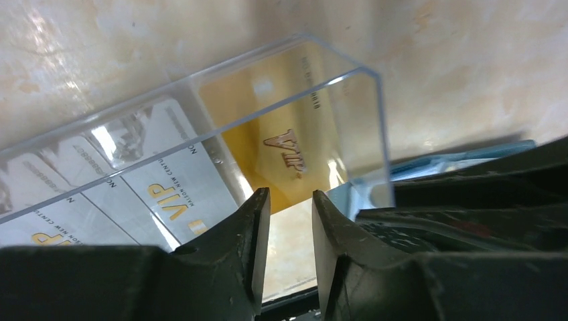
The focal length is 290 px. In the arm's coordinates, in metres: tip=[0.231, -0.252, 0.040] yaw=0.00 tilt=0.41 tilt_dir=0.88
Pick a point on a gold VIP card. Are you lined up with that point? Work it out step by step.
Gold VIP card: at (282, 145)
Going straight down, the gripper lands at: (281, 181)
Error right in the image ≈ 0.001 m
Error up in the image ≈ 0.023 m
Image right, in the arm's axes = (cos(yaw), sin(yaw)) = (cos(0.00), sin(0.00)) = (1.000, 0.000)
Image up, in the arm's axes = (-sin(yaw), cos(yaw)) = (0.000, 1.000)
Move = error right * image right + error up * image up = 0.001 * (1.000, 0.000) + 0.023 * (0.000, 1.000) = (0.001, 0.023) m
Goal = tip + move = (0.231, -0.252) + (0.001, 0.023) = (0.232, -0.229) m
Length of the move = sqrt(0.001^2 + 0.023^2) = 0.023 m
Lined up (within 0.02 m)? 0.023 >= 0.02, so no
